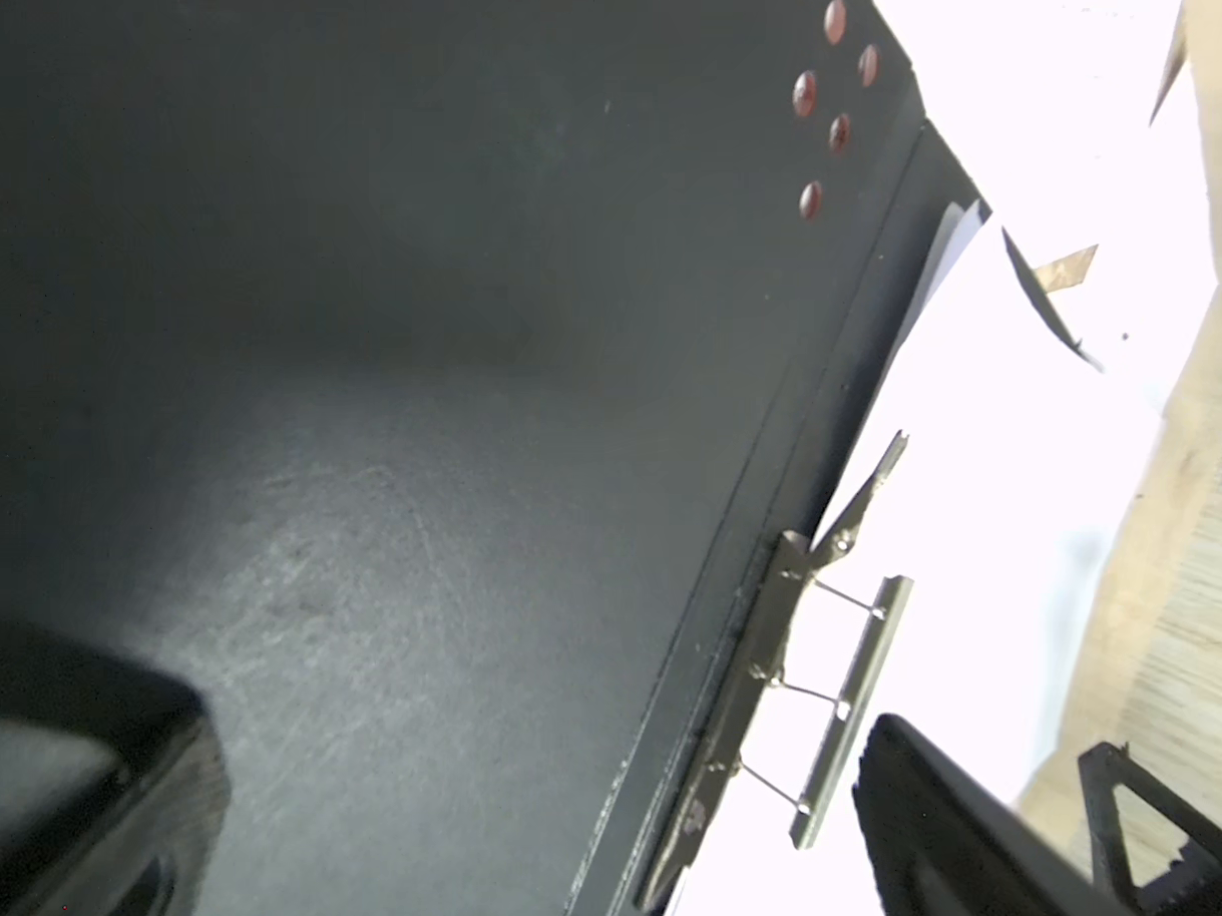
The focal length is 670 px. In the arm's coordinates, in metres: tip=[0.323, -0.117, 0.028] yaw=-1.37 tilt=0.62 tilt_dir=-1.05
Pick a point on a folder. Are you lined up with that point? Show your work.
Folder: pixel (234, 205)
Spot straight below the gripper: (468, 671)
Offset right in the image: about -0.028 m
Offset up in the image: about 0.071 m
Image right, in the arm's axes = (cos(yaw), sin(yaw)) = (cos(-1.37), sin(-1.37)) = (0.199, -0.980)
Image up, in the arm's axes = (-sin(yaw), cos(yaw)) = (0.980, 0.199)
Move = offset right * image right + offset up * image up = -0.028 * (0.199, -0.980) + 0.071 * (0.980, 0.199) = (0.064, 0.042) m
Goal = tip + move = (0.323, -0.117) + (0.064, 0.042) = (0.387, -0.075) m
Length of the move = sqrt(0.064^2 + 0.042^2) = 0.077 m
Lined up (within 0.02 m)? 0.077 >= 0.02, so no
